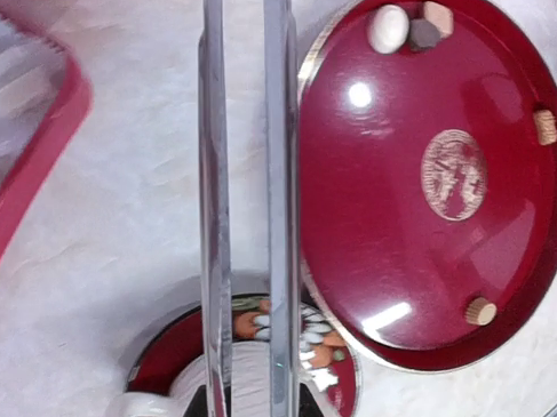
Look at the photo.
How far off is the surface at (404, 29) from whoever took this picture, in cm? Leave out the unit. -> 26.1
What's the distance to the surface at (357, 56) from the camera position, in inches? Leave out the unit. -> 10.4
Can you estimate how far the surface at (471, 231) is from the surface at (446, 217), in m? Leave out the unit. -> 0.031
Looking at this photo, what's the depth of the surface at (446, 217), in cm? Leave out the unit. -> 29.4
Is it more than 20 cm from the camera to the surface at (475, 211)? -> Yes.
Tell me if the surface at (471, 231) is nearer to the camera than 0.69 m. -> Yes.
